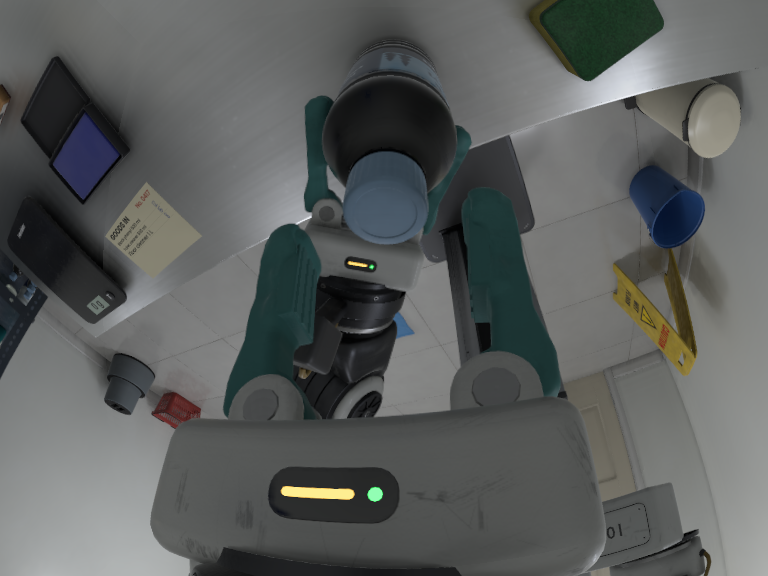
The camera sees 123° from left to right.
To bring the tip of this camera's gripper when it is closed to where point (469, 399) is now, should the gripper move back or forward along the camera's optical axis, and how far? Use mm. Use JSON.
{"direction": "back", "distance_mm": 58}

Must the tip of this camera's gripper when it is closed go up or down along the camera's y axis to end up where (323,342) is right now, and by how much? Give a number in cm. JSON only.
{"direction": "down", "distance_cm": 4.2}

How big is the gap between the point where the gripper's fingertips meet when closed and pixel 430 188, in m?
0.048

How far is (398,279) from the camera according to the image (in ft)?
0.695

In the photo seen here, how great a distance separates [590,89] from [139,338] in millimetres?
2789

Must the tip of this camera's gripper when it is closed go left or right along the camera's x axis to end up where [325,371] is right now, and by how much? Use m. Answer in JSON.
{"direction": "left", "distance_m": 0.028}

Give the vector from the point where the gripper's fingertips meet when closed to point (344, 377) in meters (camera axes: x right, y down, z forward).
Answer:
(-0.028, 0.079, 0.113)

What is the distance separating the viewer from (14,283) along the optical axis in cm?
107.3

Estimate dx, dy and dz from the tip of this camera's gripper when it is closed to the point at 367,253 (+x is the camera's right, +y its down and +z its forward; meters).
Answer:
(-0.010, -0.001, 0.082)

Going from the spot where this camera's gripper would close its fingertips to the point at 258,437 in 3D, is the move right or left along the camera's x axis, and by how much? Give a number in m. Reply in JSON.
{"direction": "left", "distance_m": 0.021}

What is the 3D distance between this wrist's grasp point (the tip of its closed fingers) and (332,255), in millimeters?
87

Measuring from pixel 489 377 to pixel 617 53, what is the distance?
0.273m

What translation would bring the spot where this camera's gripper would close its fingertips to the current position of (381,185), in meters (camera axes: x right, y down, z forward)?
(-0.002, -0.016, -0.004)

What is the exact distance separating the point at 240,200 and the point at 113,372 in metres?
2.864

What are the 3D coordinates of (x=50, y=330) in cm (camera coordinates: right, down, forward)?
(-272.2, 34.7, 201.2)

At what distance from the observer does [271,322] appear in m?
0.094

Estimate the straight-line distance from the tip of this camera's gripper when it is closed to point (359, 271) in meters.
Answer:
0.088

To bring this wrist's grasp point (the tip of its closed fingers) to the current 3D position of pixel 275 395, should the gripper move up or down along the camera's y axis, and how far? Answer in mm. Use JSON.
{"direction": "down", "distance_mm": 43}

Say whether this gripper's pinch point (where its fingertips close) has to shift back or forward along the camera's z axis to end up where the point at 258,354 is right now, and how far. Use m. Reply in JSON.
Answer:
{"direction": "back", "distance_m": 0.035}

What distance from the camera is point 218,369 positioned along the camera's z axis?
2.371m
